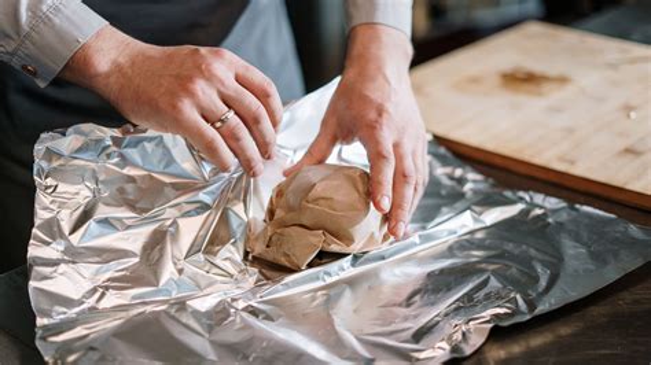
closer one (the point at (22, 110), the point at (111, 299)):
point at (111, 299)
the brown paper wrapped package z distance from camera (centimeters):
118.7
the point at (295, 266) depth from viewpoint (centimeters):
116.6
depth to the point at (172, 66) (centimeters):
114.9
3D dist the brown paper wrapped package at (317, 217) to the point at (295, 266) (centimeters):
5.1
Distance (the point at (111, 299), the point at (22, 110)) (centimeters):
28.3
